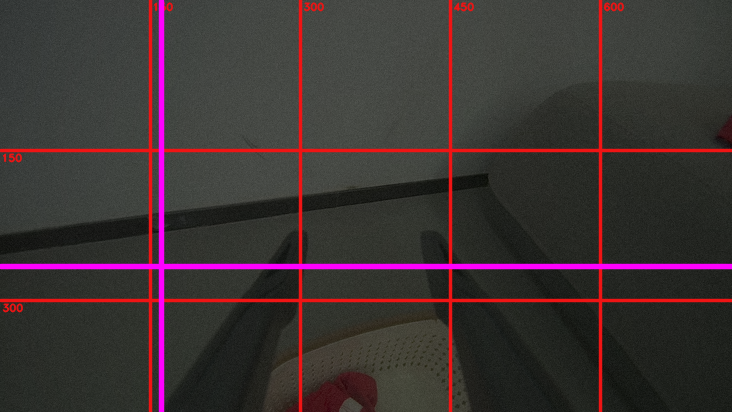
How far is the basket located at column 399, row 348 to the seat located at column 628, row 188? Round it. 37 cm.
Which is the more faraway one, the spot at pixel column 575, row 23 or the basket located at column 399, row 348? The spot at pixel column 575, row 23.
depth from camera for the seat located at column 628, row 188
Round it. 37 cm.
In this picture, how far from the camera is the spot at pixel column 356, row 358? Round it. 35 cm.
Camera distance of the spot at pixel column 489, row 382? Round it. 6 cm.
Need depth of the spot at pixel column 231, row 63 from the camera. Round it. 39 cm.
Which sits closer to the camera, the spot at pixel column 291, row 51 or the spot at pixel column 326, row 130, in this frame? The spot at pixel column 291, row 51.
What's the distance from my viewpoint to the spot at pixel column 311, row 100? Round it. 46 cm.
